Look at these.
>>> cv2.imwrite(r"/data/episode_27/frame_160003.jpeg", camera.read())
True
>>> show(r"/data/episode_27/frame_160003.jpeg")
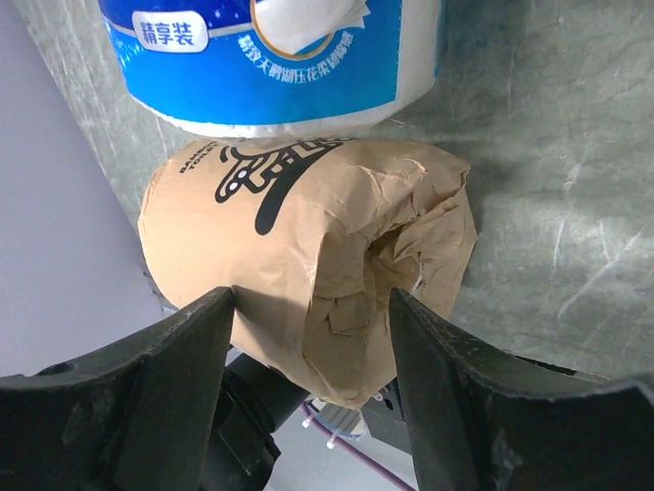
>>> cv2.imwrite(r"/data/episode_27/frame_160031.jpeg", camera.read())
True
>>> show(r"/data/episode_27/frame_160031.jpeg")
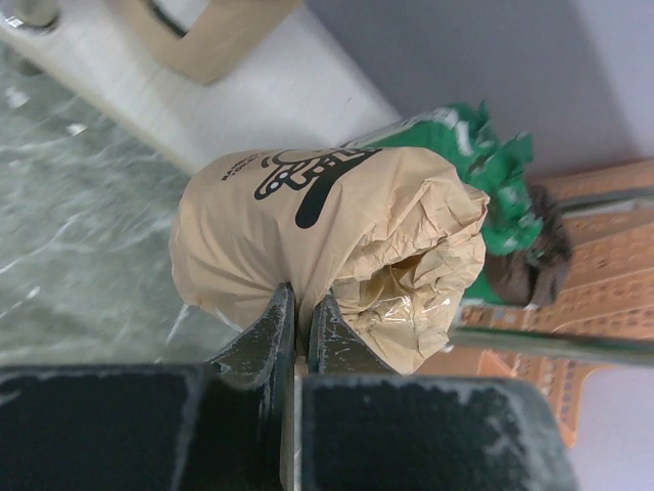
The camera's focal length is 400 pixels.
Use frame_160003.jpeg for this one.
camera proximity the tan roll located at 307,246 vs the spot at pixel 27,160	the tan roll located at 307,246
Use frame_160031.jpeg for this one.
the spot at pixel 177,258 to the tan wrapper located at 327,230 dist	8.4 centimetres
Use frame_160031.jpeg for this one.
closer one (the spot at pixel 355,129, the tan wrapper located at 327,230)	the tan wrapper located at 327,230
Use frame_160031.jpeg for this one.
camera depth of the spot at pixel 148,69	27.0 centimetres
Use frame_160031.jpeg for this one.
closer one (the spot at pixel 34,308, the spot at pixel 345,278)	the spot at pixel 345,278
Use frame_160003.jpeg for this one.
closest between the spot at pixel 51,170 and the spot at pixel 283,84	the spot at pixel 283,84
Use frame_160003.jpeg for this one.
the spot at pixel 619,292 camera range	15.6 centimetres
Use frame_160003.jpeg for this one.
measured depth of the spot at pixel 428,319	10.7 centimetres
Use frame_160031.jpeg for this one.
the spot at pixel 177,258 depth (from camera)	18.0 centimetres
